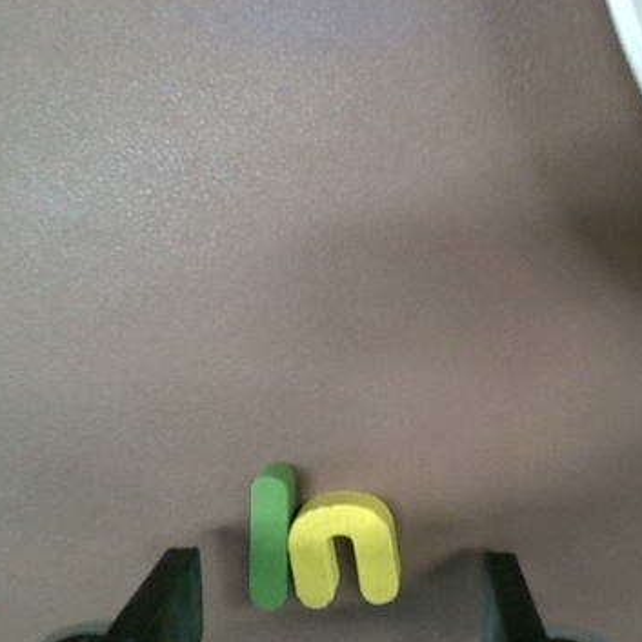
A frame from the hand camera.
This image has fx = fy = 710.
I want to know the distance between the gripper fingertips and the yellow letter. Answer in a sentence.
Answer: Right now, the yellow letter is 2.5cm from the gripper tips.
